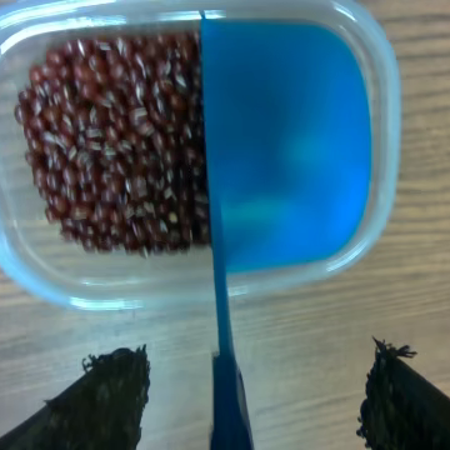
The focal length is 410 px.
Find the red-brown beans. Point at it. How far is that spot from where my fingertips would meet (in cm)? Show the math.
Where the fingertips would meet: at (262, 372), depth ≈ 9.5 cm
Red-brown beans: at (116, 138), depth ≈ 16.2 cm
Ahead = object depth − fingertip depth = 16.2 − 9.5 = 6.7 cm
Right of the fingertips ≈ -5.8 cm
Down from the fingertips ≈ -6.9 cm
Straight-line distance = √(ahead² + right² + down²) = √(6.7² + (-5.8)² + (-6.9)²) = 11.2 cm
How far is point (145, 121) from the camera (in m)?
0.160
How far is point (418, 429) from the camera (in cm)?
6.9
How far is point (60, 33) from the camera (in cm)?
14.0
